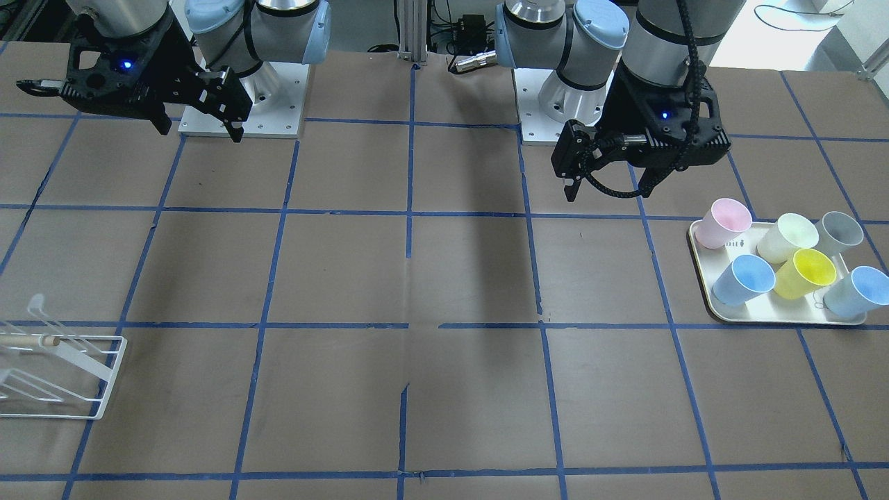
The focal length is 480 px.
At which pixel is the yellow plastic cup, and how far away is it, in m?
(808, 269), 0.892 m
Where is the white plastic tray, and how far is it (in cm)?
(740, 286), 84.0 cm
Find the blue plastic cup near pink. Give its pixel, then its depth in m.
(746, 273), 0.888 m
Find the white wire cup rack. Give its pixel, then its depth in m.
(48, 371), 0.781 m
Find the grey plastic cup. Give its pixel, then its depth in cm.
(837, 231), 93.0 cm
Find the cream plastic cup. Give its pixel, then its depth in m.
(791, 231), 0.933 m
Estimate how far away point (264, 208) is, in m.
0.958
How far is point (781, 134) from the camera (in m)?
1.128
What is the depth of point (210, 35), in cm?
90.9
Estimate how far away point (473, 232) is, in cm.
95.6
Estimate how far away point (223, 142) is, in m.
1.039
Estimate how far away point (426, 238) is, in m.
0.944
